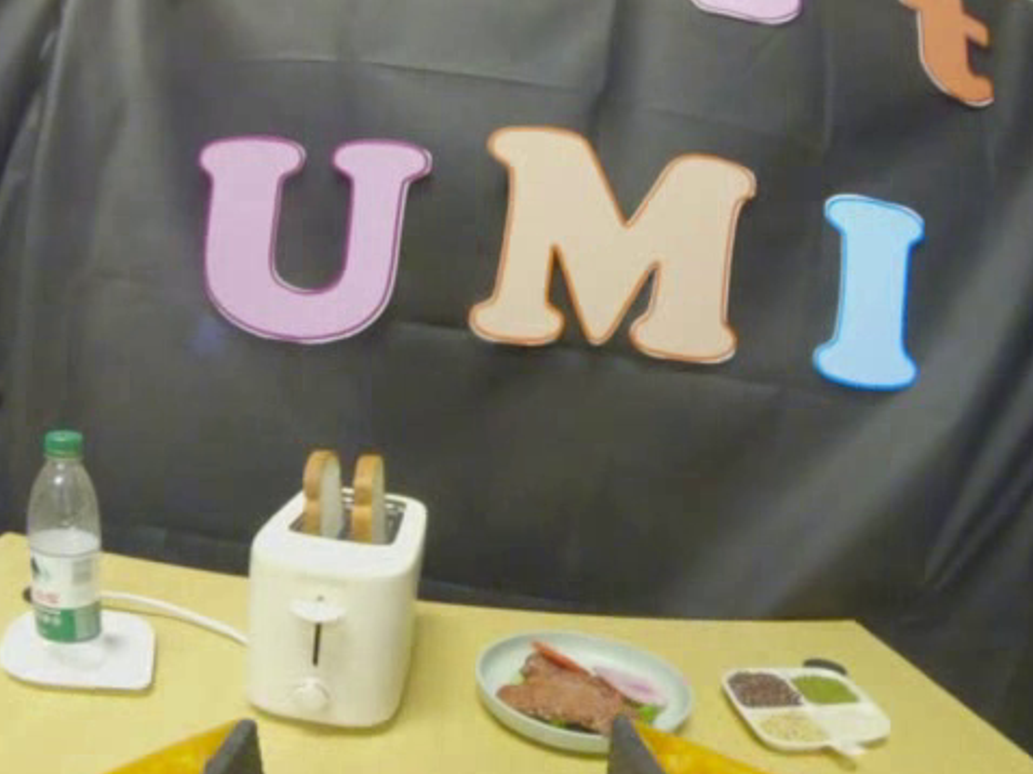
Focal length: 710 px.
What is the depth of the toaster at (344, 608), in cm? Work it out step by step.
True size ≈ 12.3 cm
Edge pixels: (250, 598), (413, 616)
Apparent size = √((413 − 250)² + (616 − 598)²) = 164 px
Distance = focal length × true size ÷ apparent size = 710 × 12.3 ÷ 164 = 53.2 cm
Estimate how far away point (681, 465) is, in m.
0.908
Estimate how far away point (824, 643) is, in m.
0.786
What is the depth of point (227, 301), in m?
0.864
